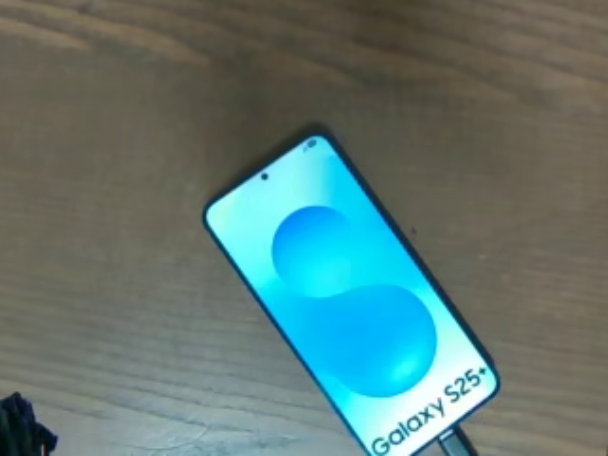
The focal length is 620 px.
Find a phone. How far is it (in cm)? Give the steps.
Position in the image: (343, 286)
Edge pixels: (258, 166), (446, 430)
Apparent span = √((446 - 258)² + (430 - 166)²) = 324 px
Real span ≈ 15.7 cm
Distance = focal length × real span / apparent span = 620 × 15.7 / 324 = 30.0 cm
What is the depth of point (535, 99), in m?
0.323
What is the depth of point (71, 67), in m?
0.307
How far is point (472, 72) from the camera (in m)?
0.321
